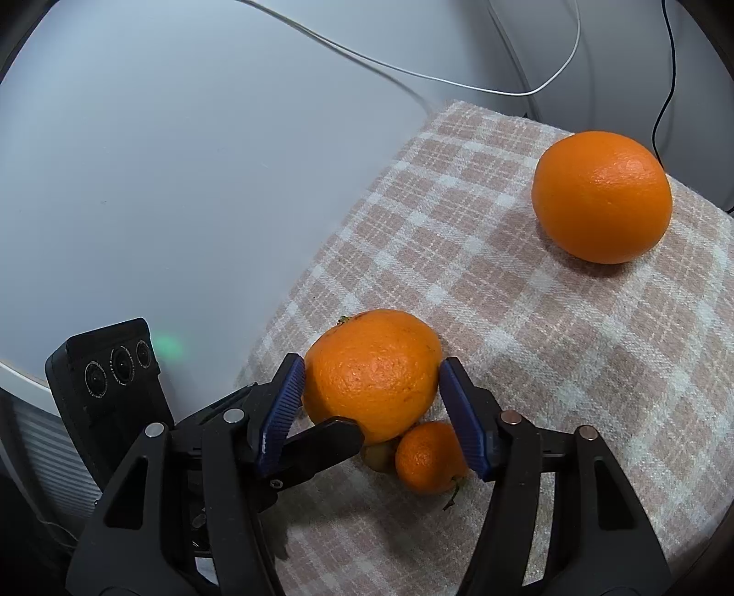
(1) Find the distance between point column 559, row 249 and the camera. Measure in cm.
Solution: 12.7 centimeters
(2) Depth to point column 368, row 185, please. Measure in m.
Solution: 0.243 meters
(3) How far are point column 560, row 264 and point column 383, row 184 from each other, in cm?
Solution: 15.7 centimeters
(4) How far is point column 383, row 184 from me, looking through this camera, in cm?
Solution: 22.9 centimeters
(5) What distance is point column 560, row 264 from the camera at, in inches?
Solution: 4.9 inches
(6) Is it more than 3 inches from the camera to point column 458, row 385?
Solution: yes
